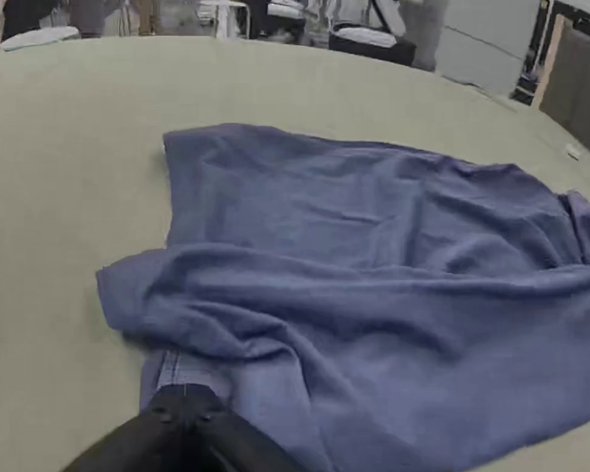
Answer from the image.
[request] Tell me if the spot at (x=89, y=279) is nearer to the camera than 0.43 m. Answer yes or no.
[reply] Yes
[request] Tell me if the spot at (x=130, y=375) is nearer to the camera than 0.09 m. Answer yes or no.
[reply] No
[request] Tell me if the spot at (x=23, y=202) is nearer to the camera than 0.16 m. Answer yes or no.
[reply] No
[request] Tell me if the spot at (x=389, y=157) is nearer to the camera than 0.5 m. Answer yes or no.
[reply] Yes
